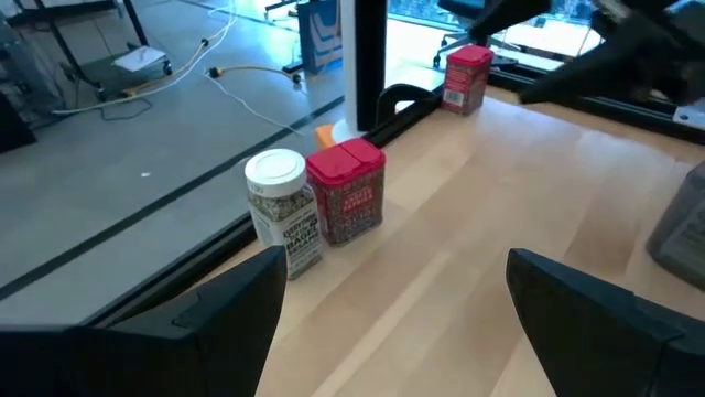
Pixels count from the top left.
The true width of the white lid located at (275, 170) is 4.2 centimeters.
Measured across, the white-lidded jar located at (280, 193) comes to 5.2 centimeters.
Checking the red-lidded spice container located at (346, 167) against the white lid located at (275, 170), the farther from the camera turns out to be the red-lidded spice container.
